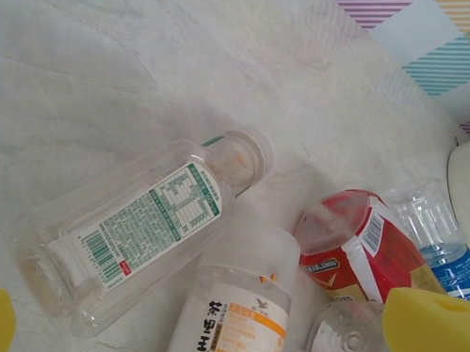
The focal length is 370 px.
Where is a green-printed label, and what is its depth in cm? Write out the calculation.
Pixel: (128, 240)
Edges: (138, 198), (170, 249)
Apparent span = √((170 - 138)² + (249 - 198)²) = 60 px
Physical span ≈ 2.7 cm
Distance = focal length × physical span / apparent span = 370 × 2.7 / 60 = 16.7 cm
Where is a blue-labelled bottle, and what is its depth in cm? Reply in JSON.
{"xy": [423, 209], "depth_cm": 32.8}
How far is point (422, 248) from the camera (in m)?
0.33
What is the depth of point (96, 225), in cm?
14.8
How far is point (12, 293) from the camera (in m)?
0.17
